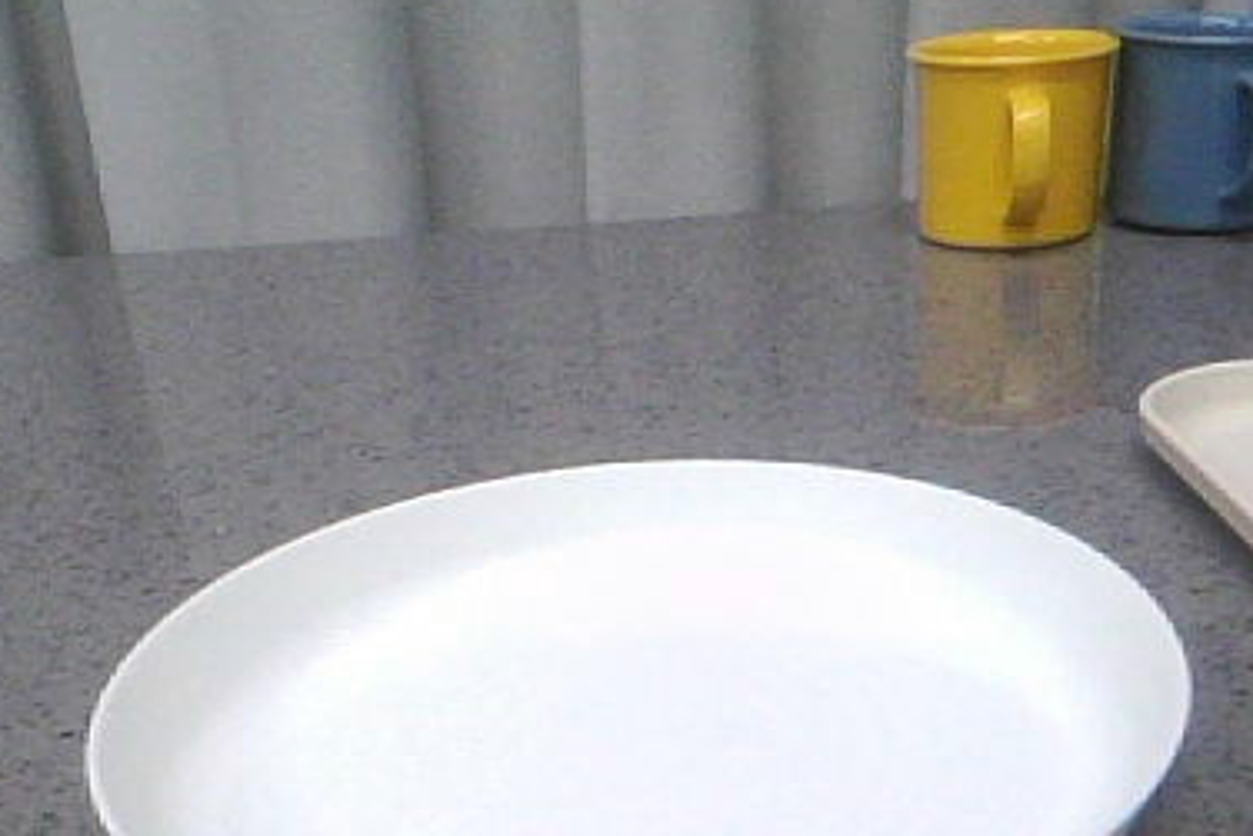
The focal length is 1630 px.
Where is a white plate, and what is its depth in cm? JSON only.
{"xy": [641, 734], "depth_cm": 30.0}
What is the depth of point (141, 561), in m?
0.391
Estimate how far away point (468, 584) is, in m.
0.354
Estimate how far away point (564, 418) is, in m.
0.472
